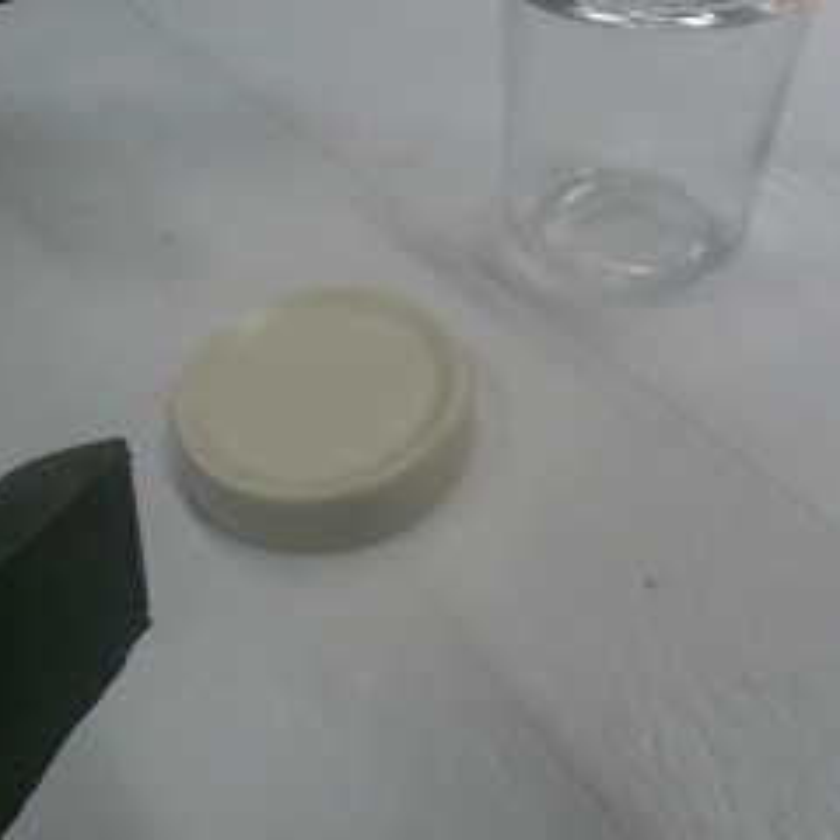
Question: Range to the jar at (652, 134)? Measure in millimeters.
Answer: 220 mm

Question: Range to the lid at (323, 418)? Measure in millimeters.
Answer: 201 mm

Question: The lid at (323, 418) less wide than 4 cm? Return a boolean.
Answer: False

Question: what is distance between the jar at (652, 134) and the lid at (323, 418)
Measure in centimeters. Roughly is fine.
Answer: 12 cm

